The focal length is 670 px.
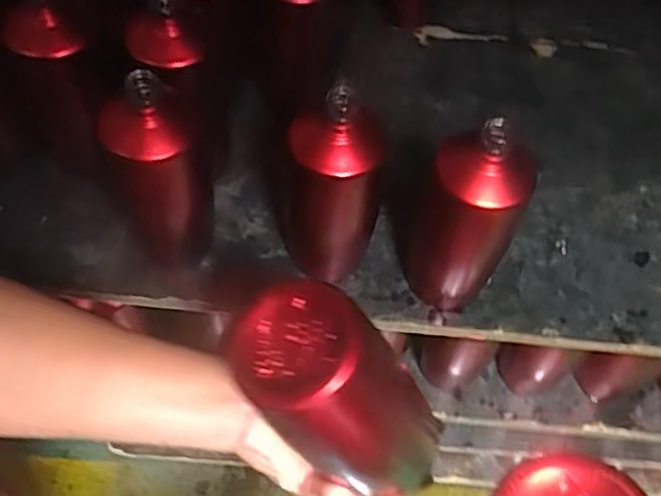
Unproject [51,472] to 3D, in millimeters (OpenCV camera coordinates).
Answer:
(-522, 419, 1261)

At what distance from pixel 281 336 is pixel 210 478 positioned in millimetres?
1024

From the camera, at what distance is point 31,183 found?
0.672 meters

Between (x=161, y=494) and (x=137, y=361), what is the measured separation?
0.943m

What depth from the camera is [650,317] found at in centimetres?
64.1

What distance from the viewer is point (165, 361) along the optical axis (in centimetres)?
44.0

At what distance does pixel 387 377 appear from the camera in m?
0.381

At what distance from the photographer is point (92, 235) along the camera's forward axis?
25.96 inches

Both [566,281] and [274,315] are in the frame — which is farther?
[566,281]

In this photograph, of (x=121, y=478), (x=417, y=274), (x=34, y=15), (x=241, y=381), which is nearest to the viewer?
(x=241, y=381)

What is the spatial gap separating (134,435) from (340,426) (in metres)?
0.152

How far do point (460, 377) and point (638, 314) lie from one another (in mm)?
223

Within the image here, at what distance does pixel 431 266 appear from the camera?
59.7 cm

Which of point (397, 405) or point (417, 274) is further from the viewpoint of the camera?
point (417, 274)

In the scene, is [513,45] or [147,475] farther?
[147,475]

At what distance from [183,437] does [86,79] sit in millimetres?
345

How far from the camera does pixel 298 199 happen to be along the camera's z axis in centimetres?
69.8

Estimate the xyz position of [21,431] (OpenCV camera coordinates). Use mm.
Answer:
(-185, 110, 406)

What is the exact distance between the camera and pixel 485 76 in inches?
31.52

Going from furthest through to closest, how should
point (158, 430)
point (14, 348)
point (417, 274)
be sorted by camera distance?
1. point (417, 274)
2. point (158, 430)
3. point (14, 348)

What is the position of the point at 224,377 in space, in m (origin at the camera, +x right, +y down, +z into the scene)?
(-0.072, 0.087, 0.452)

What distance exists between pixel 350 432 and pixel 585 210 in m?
0.449

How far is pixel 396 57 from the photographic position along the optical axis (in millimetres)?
786
